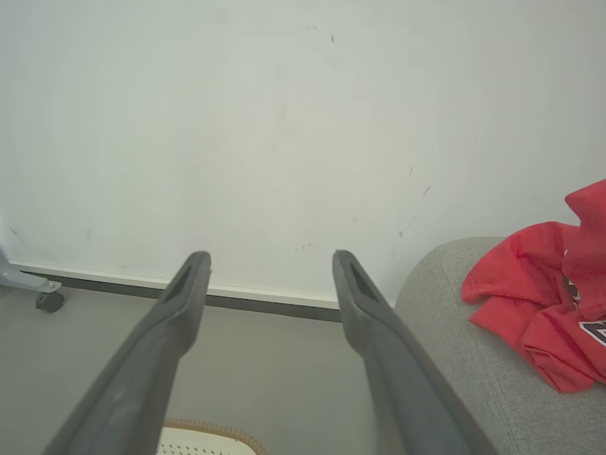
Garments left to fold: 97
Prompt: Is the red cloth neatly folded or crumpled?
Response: Crumpled

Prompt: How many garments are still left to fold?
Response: There are 97 garments left to fold.

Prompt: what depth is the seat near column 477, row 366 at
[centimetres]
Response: 28.4

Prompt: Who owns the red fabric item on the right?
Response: Can't tell from the photo

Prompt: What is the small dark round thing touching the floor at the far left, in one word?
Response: Wheel

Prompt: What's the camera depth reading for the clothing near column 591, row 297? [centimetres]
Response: 24.0

